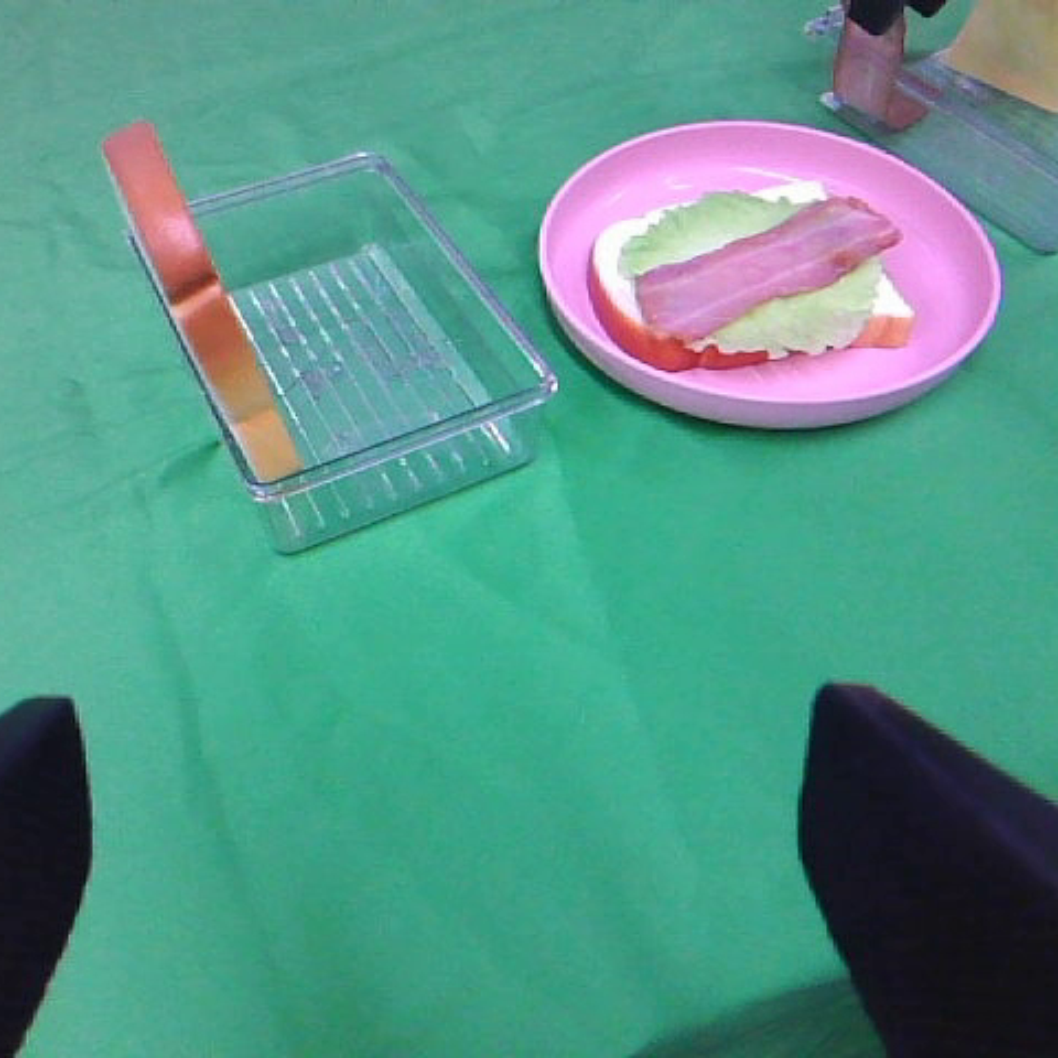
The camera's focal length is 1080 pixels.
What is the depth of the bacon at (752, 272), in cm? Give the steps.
Physical size ≈ 12.6 cm
Edges: (645, 317), (883, 218)
Size in pixels = √((883 - 645)² + (317 - 218)²) = 258 px
Distance from the camera = focal length · physical size / size in pixels = 1080 · 12.6 / 258 = 52.7 cm
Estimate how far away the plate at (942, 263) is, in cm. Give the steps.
Physical size ≈ 20.7 cm
Edges: (543, 274), (999, 274)
Size in pixels = 999 - 543 = 456 px
Distance from the camera = focal length · physical size / size in pixels = 1080 · 20.7 / 456 = 49.0 cm
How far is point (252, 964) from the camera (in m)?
0.343
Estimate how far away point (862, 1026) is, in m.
0.329
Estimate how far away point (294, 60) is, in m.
0.706
